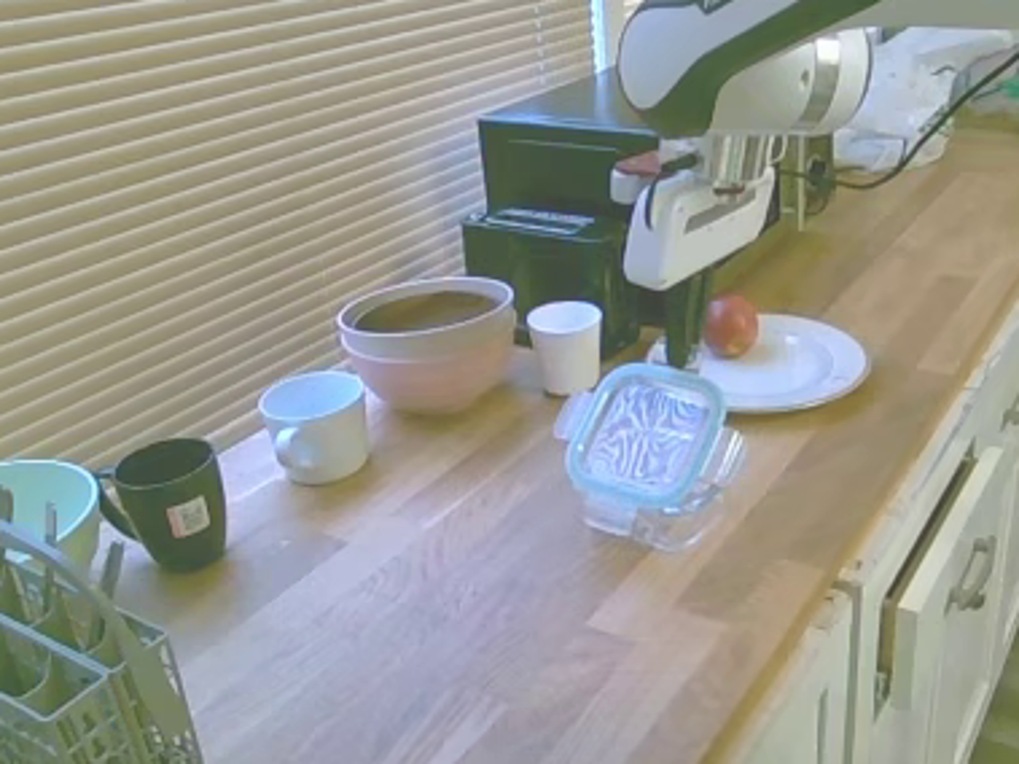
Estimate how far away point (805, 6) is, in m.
0.580
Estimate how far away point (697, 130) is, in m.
0.704
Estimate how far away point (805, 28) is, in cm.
58.9
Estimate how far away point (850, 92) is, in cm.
72.7
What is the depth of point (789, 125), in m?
0.731
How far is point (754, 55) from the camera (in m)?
0.623
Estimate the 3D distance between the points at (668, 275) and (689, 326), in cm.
9.9
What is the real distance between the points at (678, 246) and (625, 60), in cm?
16.4
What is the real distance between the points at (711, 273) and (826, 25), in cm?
34.1
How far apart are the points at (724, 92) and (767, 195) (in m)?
0.271
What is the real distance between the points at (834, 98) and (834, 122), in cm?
2.3
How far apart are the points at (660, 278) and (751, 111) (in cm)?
15.7
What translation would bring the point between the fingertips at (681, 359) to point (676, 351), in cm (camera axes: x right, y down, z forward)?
-0.5, -0.7, -1.2
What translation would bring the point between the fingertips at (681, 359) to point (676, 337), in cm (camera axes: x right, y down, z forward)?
-0.6, -1.8, -1.9
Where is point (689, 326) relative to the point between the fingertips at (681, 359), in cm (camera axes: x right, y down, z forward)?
0.5, -2.7, -3.3
